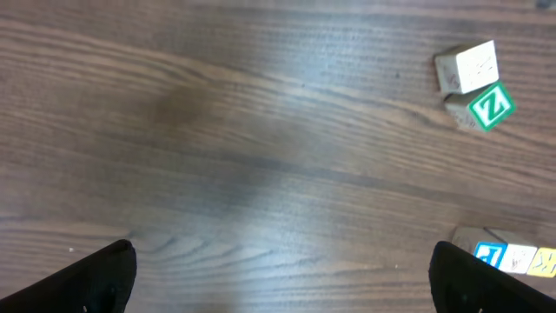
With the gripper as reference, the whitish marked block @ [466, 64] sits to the right.
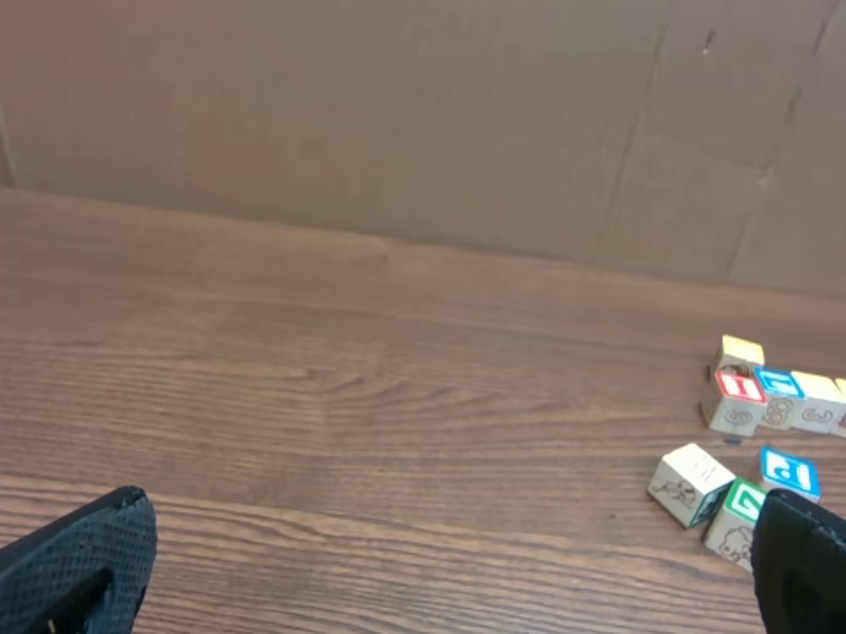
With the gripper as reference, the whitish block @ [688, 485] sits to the right.
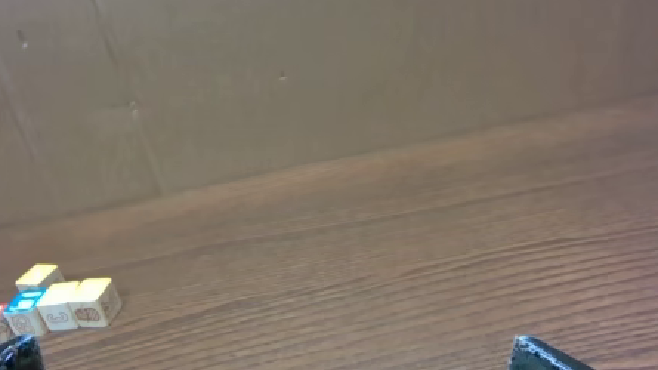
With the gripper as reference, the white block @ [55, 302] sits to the left.
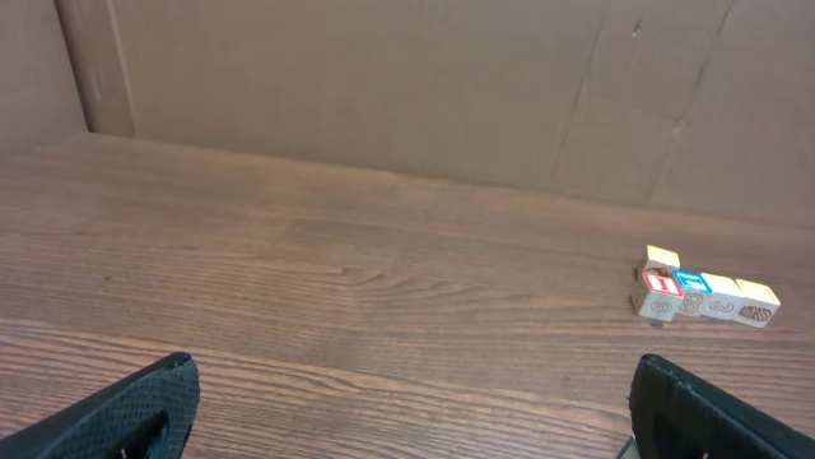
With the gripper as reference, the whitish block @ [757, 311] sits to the right.
